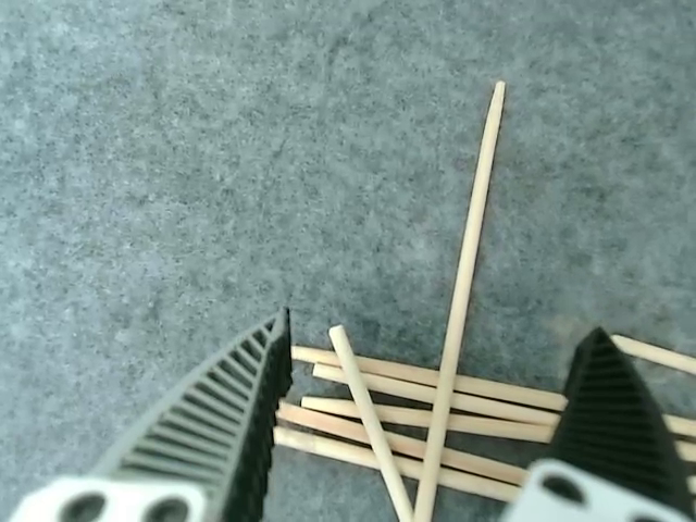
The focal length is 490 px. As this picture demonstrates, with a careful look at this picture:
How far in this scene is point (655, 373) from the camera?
172mm

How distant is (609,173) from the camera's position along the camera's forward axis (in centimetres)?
17.7

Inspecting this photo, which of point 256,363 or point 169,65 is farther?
point 169,65

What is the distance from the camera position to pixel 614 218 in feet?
0.58

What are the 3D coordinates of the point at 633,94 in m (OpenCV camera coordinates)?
(0.108, -0.060, 0.181)

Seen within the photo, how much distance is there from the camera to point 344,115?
173 mm

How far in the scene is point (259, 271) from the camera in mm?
167

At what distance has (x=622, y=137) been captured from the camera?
17.9cm

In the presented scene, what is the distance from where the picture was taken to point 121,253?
0.17 m

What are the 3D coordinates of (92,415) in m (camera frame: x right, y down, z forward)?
(-0.079, 0.051, 0.160)

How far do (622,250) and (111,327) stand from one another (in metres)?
0.18

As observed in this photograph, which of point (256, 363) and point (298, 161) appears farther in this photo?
point (298, 161)

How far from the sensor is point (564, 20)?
18.2cm

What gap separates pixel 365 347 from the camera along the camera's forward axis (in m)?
0.17

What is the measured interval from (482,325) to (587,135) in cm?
7.9

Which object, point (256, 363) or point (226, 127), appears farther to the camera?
point (226, 127)

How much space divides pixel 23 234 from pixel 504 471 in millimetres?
175

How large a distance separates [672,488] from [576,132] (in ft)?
0.44

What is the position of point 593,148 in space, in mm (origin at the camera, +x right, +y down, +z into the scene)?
(91, -39, 178)

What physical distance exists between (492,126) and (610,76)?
50 mm

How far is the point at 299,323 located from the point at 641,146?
13.8 centimetres
